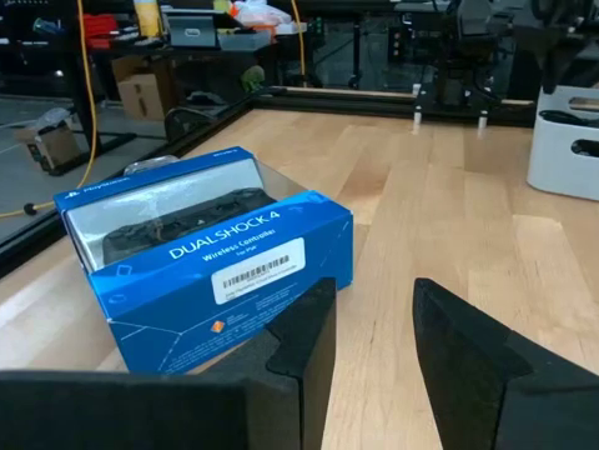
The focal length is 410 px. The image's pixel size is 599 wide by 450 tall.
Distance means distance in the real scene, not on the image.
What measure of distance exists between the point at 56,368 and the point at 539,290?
0.35 meters

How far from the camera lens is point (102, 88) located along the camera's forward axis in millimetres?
3884

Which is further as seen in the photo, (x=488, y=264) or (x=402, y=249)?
(x=402, y=249)

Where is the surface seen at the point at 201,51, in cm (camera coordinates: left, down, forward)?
(46.5, -83.1, 199.5)

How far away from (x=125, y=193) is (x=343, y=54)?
4.03 meters

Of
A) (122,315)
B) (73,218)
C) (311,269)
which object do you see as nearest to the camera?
(122,315)

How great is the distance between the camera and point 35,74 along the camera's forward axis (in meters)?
4.26

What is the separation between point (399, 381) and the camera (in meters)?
0.25

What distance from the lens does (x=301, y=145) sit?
60.8cm

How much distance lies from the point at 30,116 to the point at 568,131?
4.60 m

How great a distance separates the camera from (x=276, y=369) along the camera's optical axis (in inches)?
2.41

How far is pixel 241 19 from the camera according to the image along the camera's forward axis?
84.60 inches

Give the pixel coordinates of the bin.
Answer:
[595,158]

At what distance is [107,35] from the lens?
2.21m

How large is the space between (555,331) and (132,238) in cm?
31.7

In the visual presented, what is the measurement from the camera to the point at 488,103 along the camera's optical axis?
26.61 inches

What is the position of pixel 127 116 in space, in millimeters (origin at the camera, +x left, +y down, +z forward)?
(1518, -963, 3754)

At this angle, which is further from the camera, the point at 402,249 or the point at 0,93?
the point at 0,93

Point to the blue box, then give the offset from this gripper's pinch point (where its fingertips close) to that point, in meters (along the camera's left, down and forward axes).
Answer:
(209, 270), offset (0.074, 0.007, 0.139)
